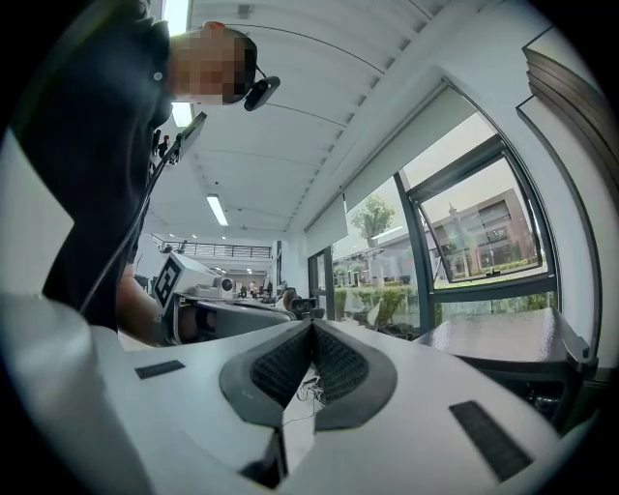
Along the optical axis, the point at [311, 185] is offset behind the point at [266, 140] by 85cm.
